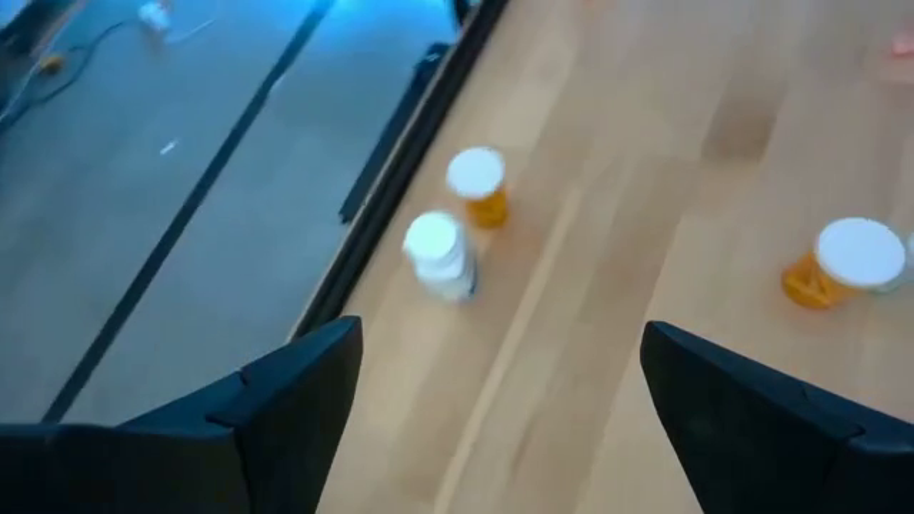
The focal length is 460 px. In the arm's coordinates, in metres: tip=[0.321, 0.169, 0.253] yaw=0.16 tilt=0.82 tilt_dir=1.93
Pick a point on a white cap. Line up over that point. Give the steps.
White cap: pixel (859, 244)
Going straight down, the gripper lands at: (550, 438)
Offset right in the picture ≈ 0.202 m
Offset up in the picture ≈ 0.104 m
Picture right, in the arm's axes = (cos(yaw), sin(yaw)) = (cos(0.16), sin(0.16)) = (0.987, 0.159)
Picture up, in the arm's axes = (-sin(yaw), cos(yaw)) = (-0.159, 0.987)
Move = offset right · picture right + offset up · picture up = 0.202 · (0.987, 0.159) + 0.104 · (-0.159, 0.987) = (0.183, 0.135) m
New position = tip + move = (0.321, 0.169) + (0.183, 0.135) = (0.504, 0.304) m
Length of the move = √(0.183² + 0.135²) = 0.227 m
Already lined up (within 0.02 m)? 0.227 ≥ 0.02, so no
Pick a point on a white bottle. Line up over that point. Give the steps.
White bottle: pixel (436, 243)
Going straight down, the gripper lands at: (550, 438)
Offset right in the picture ≈ -0.068 m
Offset up in the picture ≈ 0.126 m
Picture right, in the arm's axes = (cos(yaw), sin(yaw)) = (cos(0.16), sin(0.16)) = (0.987, 0.159)
Picture up, in the arm's axes = (-sin(yaw), cos(yaw)) = (-0.159, 0.987)
Move = offset right · picture right + offset up · picture up = -0.068 · (0.987, 0.159) + 0.126 · (-0.159, 0.987) = (-0.087, 0.114) m
New position = tip + move = (0.321, 0.169) + (-0.087, 0.114) = (0.234, 0.283) m
Length of the move = √((-0.087)² + 0.114²) = 0.143 m
Already lined up (within 0.02 m)? 0.143 ≥ 0.02, so no
